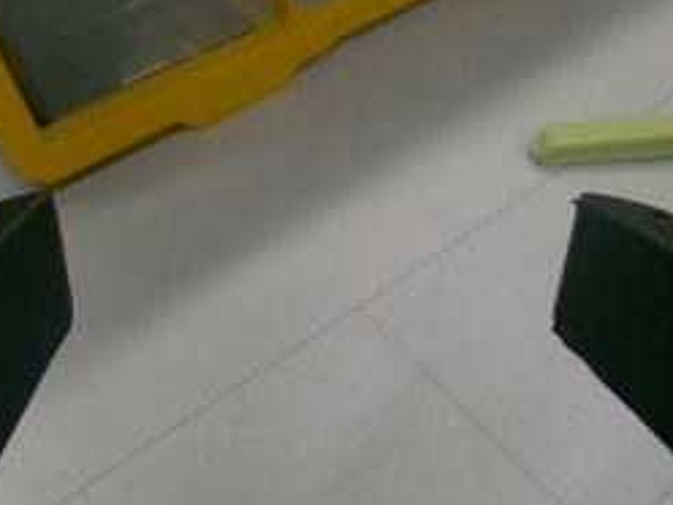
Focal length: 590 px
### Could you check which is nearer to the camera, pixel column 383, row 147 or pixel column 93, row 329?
Pixel column 93, row 329.

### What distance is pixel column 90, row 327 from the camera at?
192mm.

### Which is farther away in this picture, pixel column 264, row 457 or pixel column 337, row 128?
Pixel column 337, row 128.

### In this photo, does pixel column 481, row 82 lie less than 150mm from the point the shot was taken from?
No.

